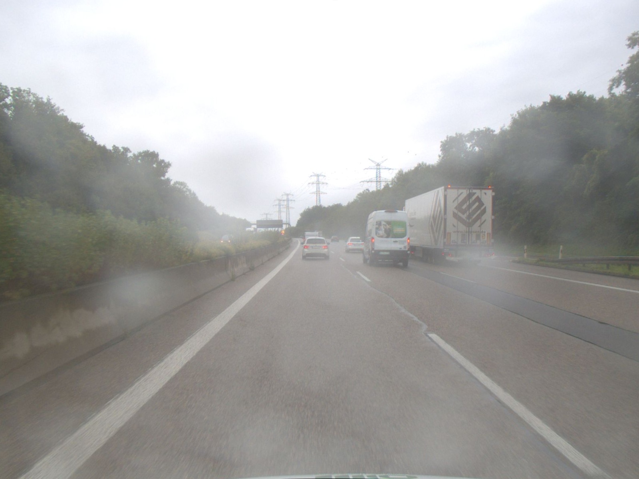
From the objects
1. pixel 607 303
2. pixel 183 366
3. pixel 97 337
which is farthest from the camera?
pixel 607 303

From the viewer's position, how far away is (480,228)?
32.0 m

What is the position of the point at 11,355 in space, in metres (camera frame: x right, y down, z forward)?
(-2.94, 1.06, 6.22)

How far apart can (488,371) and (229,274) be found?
14791 millimetres

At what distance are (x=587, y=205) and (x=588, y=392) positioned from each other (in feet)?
186

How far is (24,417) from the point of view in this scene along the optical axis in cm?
551

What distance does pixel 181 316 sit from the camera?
12163mm

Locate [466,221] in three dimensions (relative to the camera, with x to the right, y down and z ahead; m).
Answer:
(7.28, -0.85, 31.85)

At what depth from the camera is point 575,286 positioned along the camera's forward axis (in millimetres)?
20109

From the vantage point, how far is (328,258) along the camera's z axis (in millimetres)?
39686

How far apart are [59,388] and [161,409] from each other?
4.58 feet

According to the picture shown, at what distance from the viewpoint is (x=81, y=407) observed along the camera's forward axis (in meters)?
5.77

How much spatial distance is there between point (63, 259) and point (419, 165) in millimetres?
26207

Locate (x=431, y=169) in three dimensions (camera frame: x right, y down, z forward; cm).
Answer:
(556, -331, 3186)

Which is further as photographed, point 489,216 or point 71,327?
point 489,216

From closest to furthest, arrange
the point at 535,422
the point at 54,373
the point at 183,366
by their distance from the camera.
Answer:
the point at 535,422
the point at 54,373
the point at 183,366

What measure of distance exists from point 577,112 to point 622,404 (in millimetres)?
60217

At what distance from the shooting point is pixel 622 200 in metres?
51.6

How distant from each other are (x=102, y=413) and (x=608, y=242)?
52739 millimetres

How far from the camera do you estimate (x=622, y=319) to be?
12.0 meters

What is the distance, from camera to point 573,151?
59728 mm

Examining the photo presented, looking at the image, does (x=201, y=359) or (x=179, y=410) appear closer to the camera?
(x=179, y=410)

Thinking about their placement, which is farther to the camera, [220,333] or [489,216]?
[489,216]
